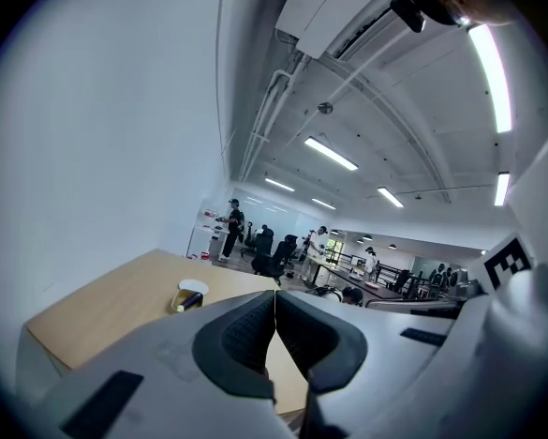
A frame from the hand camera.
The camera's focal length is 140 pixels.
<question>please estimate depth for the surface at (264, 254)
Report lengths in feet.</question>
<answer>7.4 feet.</answer>
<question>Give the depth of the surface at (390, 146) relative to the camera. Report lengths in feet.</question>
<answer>7.7 feet.</answer>
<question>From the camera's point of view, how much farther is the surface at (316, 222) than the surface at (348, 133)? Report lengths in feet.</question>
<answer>8.6 feet.</answer>
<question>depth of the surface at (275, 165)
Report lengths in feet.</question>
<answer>16.2 feet.</answer>
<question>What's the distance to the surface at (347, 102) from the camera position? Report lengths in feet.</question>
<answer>6.1 feet.</answer>
